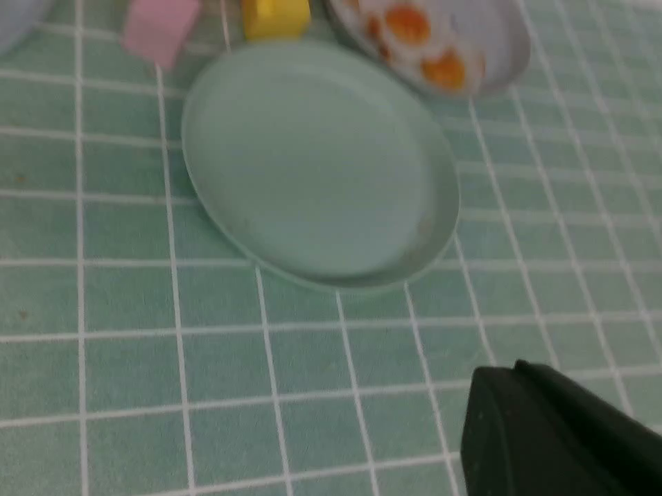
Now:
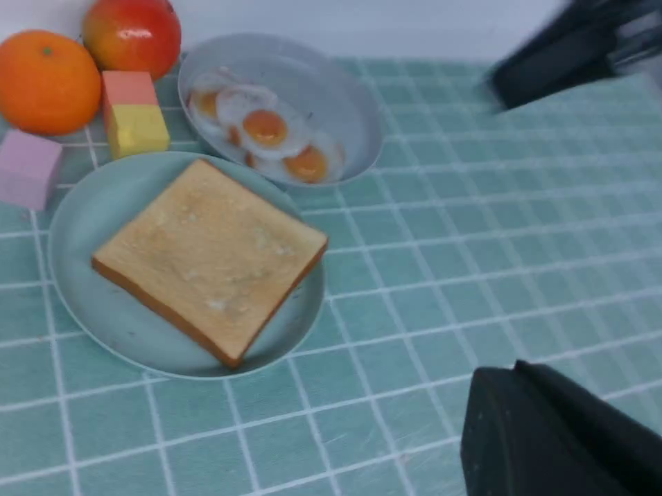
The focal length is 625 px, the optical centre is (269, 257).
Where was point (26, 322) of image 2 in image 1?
[144, 180]
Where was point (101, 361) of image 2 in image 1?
[214, 235]
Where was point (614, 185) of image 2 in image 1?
out of view
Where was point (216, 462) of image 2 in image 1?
[318, 357]
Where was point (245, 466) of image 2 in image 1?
[346, 366]
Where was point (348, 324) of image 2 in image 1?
[464, 244]
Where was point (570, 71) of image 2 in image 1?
moved
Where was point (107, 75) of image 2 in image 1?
out of view
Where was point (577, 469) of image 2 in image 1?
on the gripper
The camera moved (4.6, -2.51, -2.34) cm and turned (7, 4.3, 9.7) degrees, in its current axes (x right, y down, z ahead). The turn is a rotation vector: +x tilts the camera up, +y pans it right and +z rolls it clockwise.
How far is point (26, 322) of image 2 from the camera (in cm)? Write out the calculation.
In image 1: (144, 180)
Lens distortion: small
Without the rotation = (144, 180) rotated by (-7, -4.3, -9.7) degrees = (90, 282)
Disparity in x = 90 − 26 = 64 px
Pixels from centre = 90 − 269 = -179 px
Depth = (focal length × move right − pixels from centre × move ahead) / disparity = (625 × 4.6 − (-179) × (-2.34)) / 64 = (2875 − 418.86) / 64 = 2456.14 / 64 = 38.4 cm
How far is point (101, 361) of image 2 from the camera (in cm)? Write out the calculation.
In image 1: (214, 235)
Lens distortion: small
Without the rotation = (214, 235) rotated by (-7, -4.3, -9.7) degrees = (170, 325)
Disparity in x = 170 − 101 = 69 px
Pixels from centre = 170 − 269 = -99 px
Depth = (focal length × move right − pixels from centre × move ahead) / disparity = (625 × 4.6 − (-99) × (-2.34)) / 69 = (2875 − 231.66) / 69 = 2643.34 / 69 = 38.3 cm
